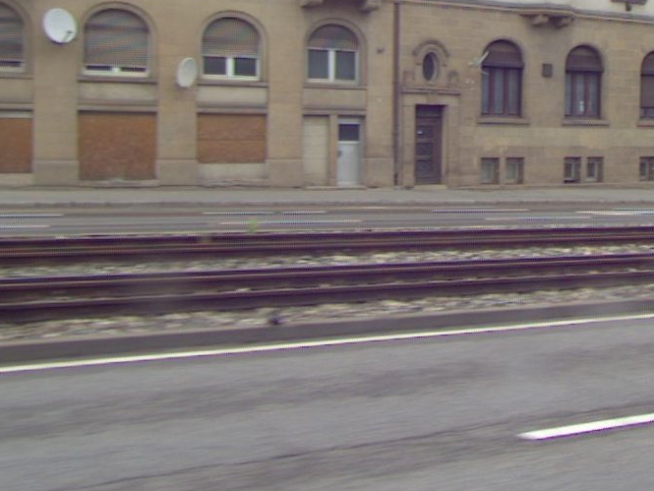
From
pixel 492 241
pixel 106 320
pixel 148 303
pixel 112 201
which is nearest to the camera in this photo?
pixel 106 320

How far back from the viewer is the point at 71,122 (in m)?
27.2

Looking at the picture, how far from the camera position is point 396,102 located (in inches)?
1228

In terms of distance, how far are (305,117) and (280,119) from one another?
927 millimetres

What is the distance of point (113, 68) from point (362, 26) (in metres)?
7.84

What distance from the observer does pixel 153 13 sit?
90.9 ft

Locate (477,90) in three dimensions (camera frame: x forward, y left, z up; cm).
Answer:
(3279, -522, 513)

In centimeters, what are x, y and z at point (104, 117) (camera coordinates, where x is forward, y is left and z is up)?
(2775, 612, 346)

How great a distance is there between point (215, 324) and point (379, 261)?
141 inches

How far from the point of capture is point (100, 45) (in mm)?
27475

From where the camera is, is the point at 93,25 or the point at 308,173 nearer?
the point at 93,25

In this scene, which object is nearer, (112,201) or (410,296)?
(410,296)

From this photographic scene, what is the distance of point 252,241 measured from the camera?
13.1m

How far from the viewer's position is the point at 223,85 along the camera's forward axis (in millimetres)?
28874

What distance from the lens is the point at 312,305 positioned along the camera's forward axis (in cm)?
875

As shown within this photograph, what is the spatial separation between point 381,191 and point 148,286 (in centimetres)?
1836

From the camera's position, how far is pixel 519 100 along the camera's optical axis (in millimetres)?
33317

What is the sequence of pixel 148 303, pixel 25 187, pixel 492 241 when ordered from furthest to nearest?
1. pixel 25 187
2. pixel 492 241
3. pixel 148 303

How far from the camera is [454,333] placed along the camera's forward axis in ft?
26.1

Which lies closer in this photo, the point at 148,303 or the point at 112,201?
the point at 148,303

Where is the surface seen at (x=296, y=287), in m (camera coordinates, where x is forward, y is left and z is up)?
(9.58, 0.27, -0.38)

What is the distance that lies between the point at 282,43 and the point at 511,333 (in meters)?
22.6

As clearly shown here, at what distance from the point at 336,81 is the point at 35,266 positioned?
20.3 metres
